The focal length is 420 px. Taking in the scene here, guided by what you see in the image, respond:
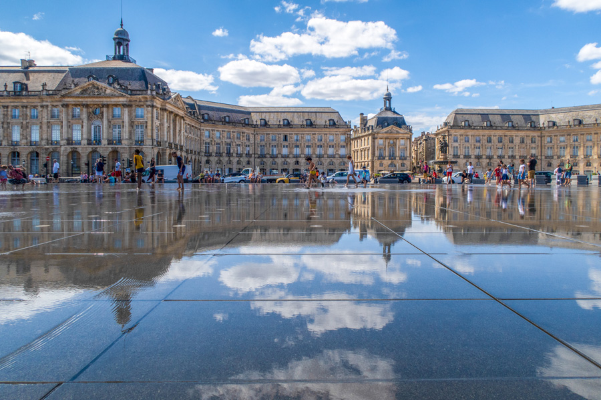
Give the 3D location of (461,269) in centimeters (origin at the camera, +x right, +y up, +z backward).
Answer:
(126, -54, -331)

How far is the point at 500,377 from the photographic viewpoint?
5.37 ft

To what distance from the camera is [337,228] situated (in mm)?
5883

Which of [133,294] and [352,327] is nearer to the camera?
[352,327]

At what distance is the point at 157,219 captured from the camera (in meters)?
6.95

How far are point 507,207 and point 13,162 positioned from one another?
6863 centimetres

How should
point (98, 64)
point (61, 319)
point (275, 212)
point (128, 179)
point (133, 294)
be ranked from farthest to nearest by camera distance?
point (98, 64)
point (128, 179)
point (275, 212)
point (133, 294)
point (61, 319)

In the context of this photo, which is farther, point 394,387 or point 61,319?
point 61,319

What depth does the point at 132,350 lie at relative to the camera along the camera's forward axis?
6.07 ft

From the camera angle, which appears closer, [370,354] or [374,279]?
[370,354]

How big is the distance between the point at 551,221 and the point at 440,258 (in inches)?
159

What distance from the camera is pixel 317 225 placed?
625cm

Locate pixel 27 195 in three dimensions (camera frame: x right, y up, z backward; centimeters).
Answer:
(-980, 16, -1516)

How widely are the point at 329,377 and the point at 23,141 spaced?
70.4 meters

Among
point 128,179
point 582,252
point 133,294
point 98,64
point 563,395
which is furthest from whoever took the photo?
point 98,64

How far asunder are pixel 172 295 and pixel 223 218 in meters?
4.65

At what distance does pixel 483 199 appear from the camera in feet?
42.2

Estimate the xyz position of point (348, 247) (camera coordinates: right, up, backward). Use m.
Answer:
(0.49, -0.49, -4.32)

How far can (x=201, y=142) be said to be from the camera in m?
75.4

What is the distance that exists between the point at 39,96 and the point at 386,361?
68.4 meters

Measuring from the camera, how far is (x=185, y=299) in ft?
8.28

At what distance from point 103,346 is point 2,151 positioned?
71.9 meters

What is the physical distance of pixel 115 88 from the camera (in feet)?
183
